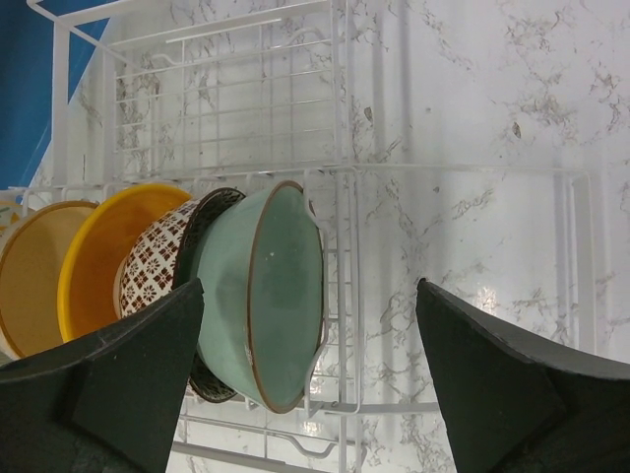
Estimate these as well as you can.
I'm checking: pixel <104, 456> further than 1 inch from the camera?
yes
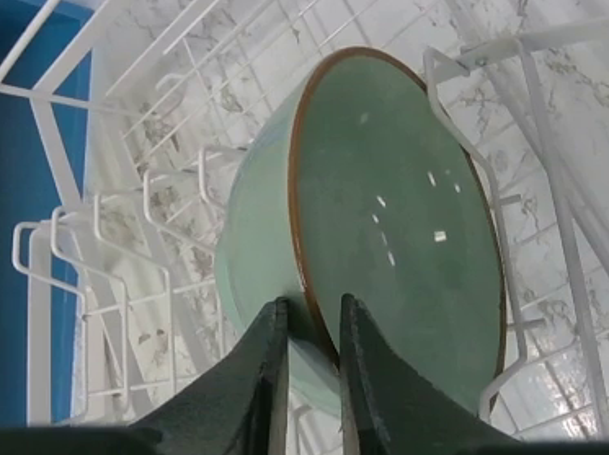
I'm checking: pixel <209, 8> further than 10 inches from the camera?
yes
